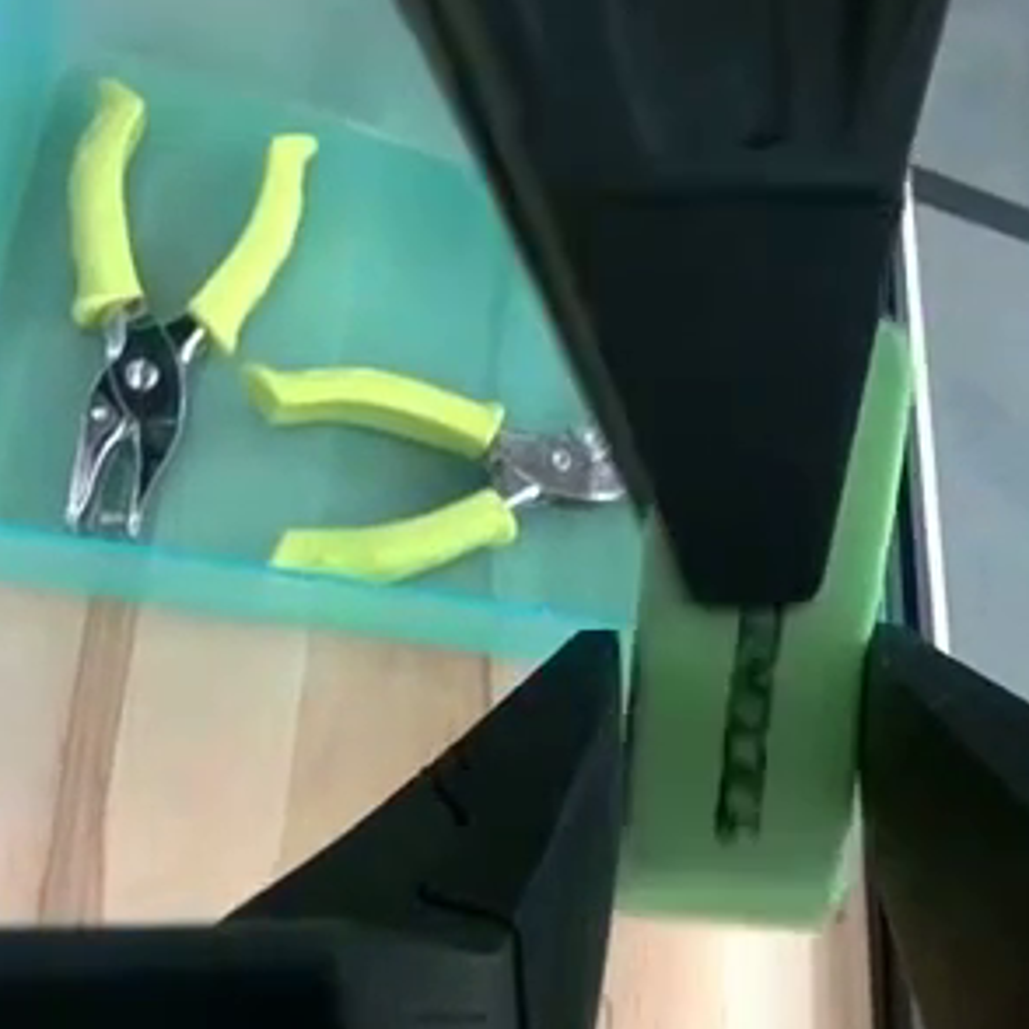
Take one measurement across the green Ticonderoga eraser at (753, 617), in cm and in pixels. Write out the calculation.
Physical span ≈ 2.0 cm
Edge pixels: (643, 604), (868, 632)
Span in pixels = sqrt((868 - 643)^2 + (632 - 604)^2) = 227 px
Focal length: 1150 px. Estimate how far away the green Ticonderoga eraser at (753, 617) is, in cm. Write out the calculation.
Distance = focal length * physical span / span in pixels = 1150 * 2.0 / 227 = 10.1 cm
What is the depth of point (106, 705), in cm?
28.9
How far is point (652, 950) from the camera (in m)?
0.330
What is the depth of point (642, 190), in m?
0.085
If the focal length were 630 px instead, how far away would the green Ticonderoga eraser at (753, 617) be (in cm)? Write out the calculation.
Distance = focal length * physical span / span in pixels = 630 * 2.0 / 227 = 5.6 cm
